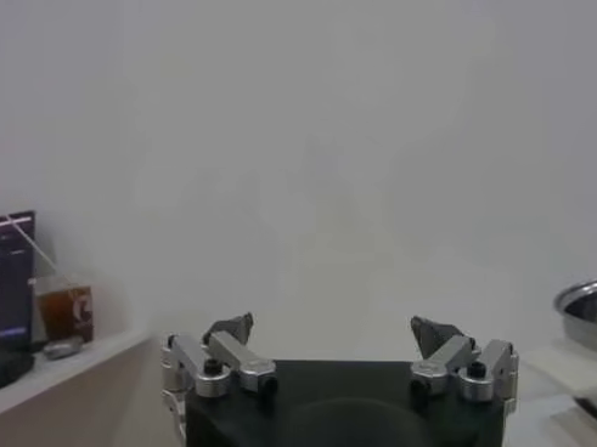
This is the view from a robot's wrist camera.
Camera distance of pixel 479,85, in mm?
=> Somewhere near 651 mm.
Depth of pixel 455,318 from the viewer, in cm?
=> Approximately 66.2 cm.
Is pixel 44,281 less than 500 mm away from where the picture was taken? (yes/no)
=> No
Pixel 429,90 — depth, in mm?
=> Depth: 664 mm.
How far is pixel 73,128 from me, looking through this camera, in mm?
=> That's 774 mm.
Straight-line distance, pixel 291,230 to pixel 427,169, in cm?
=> Estimated: 25.5 cm.
